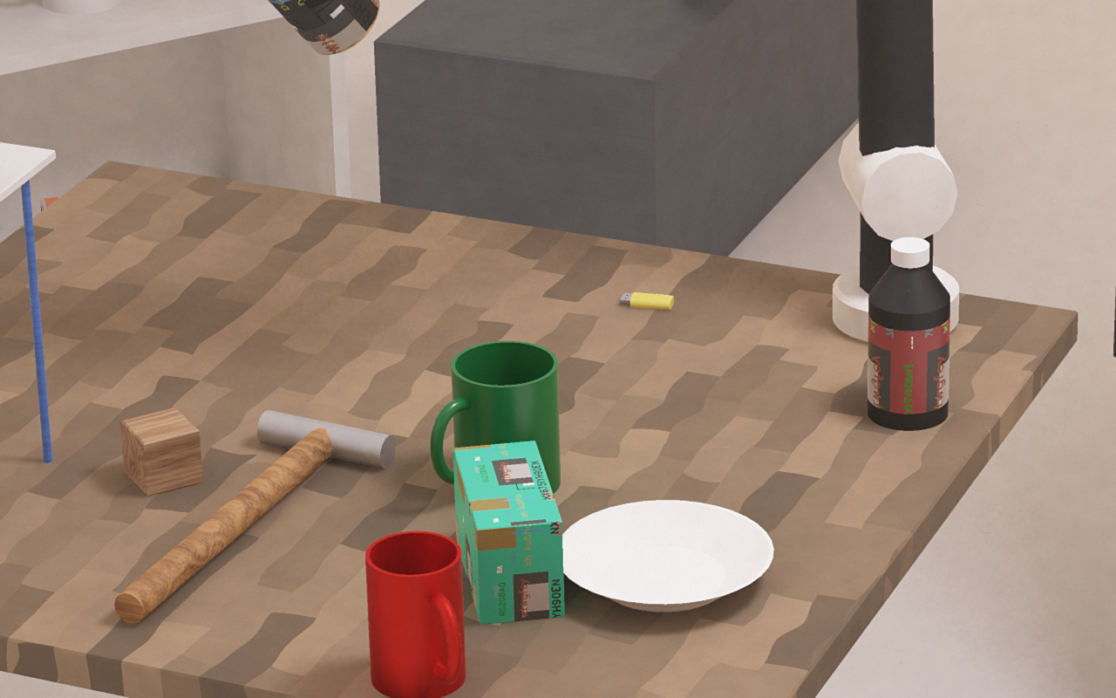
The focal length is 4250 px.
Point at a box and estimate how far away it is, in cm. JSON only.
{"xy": [508, 532], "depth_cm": 306.0}
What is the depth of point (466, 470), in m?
3.139
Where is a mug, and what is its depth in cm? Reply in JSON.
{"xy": [502, 403], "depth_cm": 321.7}
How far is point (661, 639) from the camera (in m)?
3.064
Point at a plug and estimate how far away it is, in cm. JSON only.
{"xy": [648, 300], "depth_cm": 356.9}
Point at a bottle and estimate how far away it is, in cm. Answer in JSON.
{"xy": [908, 342], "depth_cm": 332.3}
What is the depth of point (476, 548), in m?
3.069
